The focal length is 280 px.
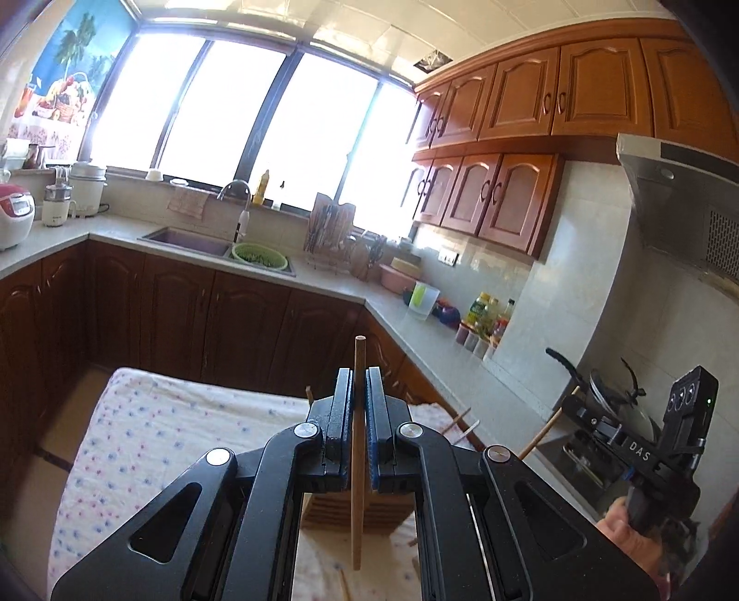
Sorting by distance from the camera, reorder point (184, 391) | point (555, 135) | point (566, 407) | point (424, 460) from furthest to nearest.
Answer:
1. point (555, 135)
2. point (184, 391)
3. point (566, 407)
4. point (424, 460)

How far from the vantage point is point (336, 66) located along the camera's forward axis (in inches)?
59.86

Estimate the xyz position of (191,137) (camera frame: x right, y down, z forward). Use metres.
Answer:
(-1.095, -1.104, 1.434)

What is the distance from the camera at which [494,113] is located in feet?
3.106

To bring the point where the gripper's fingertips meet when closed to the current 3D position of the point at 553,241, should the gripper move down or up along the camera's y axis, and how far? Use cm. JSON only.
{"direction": "up", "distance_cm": 25.8}

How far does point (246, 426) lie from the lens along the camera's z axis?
0.449 metres

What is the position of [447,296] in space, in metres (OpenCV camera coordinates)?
(0.553, -0.045, 1.653)

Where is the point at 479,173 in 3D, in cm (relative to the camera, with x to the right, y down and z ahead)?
(59.0, -62.2, 116.8)

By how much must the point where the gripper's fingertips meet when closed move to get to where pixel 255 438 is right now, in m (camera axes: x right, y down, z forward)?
(-0.173, 0.198, 0.303)

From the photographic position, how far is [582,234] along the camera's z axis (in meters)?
0.707

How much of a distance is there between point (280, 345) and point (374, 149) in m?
1.489

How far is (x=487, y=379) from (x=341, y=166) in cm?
162.7

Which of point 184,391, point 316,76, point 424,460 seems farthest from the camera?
point 316,76

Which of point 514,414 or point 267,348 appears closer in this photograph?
point 514,414

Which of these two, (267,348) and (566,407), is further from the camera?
(267,348)

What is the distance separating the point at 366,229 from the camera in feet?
6.506

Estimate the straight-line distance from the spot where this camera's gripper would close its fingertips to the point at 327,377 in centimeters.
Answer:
142.0

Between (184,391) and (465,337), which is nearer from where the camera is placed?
(184,391)

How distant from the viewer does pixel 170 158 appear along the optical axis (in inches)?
56.46

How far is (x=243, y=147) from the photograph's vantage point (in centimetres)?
157.8

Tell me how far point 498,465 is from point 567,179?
3.748 ft

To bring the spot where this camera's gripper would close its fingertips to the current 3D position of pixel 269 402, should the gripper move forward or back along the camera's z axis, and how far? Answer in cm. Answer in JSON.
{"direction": "forward", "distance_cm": 39.8}

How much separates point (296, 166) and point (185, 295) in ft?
3.704

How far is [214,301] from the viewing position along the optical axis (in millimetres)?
1172

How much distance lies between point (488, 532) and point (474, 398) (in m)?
0.780

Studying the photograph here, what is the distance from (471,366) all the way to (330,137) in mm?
1678

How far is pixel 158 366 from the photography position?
1182 mm
